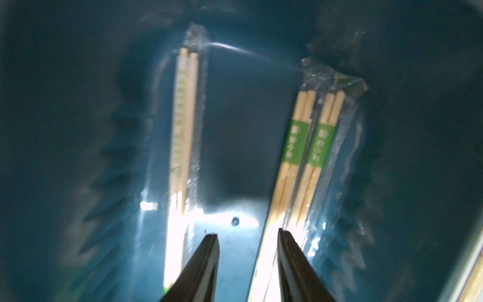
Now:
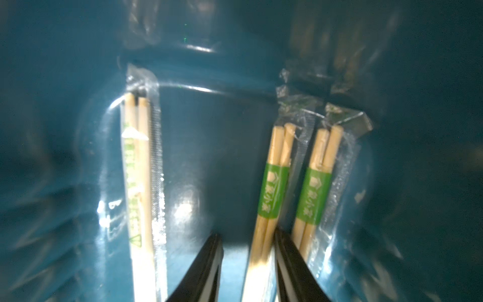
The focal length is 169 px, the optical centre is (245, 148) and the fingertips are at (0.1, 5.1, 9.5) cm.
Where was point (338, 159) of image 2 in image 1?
[340, 116]
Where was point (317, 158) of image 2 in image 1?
[325, 115]
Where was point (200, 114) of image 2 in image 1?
[239, 72]
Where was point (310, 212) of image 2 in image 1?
[318, 157]
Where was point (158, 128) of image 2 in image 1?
[205, 78]
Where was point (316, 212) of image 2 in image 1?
[322, 157]
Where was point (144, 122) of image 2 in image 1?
[193, 71]
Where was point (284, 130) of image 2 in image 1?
[307, 95]
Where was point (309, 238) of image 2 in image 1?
[316, 178]
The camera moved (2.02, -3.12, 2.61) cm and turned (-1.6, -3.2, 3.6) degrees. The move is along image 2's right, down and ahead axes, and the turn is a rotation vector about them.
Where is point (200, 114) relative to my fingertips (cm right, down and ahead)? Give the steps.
Match in image 1: (239, 72)
Lens distortion: small, but non-square pixels can throw off triangulation
Estimated depth ≈ 8.0 cm
Right of the camera = (x - centre x) × depth / focal length = (200 - 245) × 8.0 / 169 = -2.1 cm
Down from the camera = (y - centre y) × depth / focal length = (114 - 148) × 8.0 / 169 = -1.6 cm
From the fingertips = (right, down, depth) - fingertips = (-2.1, -1.6, 8.0) - (0.1, 5.1, 9.5) = (-2.2, -6.7, -1.5) cm
Between the fingers? no
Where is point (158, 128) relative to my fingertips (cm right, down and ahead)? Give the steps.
Match in image 1: (205, 78)
Lens distortion: small
Without the rotation = (205, 78) rotated by (1.6, 3.2, -3.6) degrees = (210, 76)
Disparity in x = 210 - 158 = 52 px
Pixels from centre = 210 - 245 = -35 px
Depth = (focal length × move right - pixels from centre × move ahead) / disparity = (169 × 2.02 - (-35) × 2.61) / 52 = (341.38 - (-91.35)) / 52 = 432.73 / 52 = 8.3 cm
Right of the camera = (x - centre x) × depth / focal length = (158 - 245) × 8.3 / 169 = -4.3 cm
Down from the camera = (y - centre y) × depth / focal length = (128 - 148) × 8.3 / 169 = -1.0 cm
From the fingertips = (right, down, depth) - fingertips = (-4.3, -1.0, 8.3) - (0.1, 5.1, 9.5) = (-4.4, -6.1, -1.2) cm
Between the fingers? no
